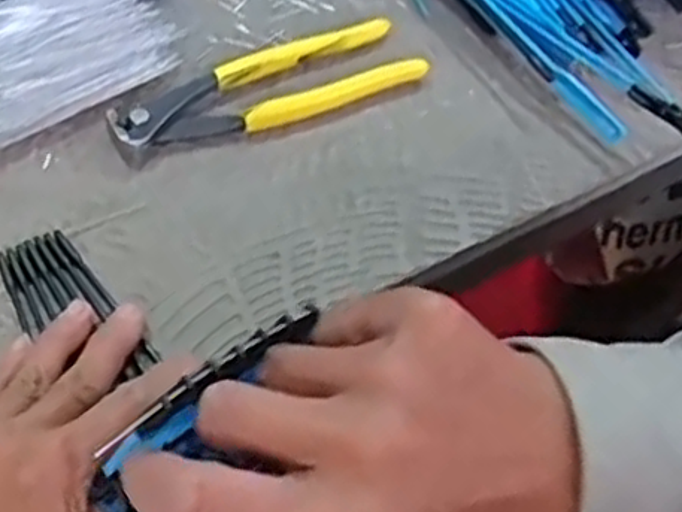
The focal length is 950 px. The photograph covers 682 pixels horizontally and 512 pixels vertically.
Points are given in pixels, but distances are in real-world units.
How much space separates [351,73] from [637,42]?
0.16m

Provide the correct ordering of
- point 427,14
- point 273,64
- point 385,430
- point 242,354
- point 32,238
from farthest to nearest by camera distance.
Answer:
1. point 427,14
2. point 273,64
3. point 32,238
4. point 242,354
5. point 385,430

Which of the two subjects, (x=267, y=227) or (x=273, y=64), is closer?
(x=267, y=227)

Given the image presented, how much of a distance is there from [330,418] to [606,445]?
0.282 feet

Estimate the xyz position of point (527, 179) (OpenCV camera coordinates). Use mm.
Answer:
(90, -37, 470)

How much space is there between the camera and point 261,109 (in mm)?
467

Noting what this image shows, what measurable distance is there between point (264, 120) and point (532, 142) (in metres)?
0.13

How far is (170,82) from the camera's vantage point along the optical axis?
0.48 meters

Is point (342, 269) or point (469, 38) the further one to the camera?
point (469, 38)

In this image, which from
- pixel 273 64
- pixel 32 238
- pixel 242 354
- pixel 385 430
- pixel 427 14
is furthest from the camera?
pixel 427 14

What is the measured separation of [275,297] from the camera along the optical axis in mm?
416

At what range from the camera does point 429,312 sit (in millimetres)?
258

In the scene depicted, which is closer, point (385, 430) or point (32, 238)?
point (385, 430)

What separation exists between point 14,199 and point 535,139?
257 millimetres

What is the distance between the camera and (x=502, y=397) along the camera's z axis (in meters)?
0.26

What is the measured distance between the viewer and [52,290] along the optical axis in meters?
0.40

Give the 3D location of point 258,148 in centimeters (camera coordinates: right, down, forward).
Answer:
(-4.0, -5.3, 46.7)

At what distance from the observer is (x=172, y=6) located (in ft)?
1.66

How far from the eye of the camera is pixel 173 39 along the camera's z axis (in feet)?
1.60

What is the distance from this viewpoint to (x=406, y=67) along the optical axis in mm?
499

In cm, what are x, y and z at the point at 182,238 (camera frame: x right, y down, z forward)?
(-7.1, -0.8, 42.7)

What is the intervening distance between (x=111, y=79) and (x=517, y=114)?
8.21 inches

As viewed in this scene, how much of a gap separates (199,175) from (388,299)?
20.6 cm
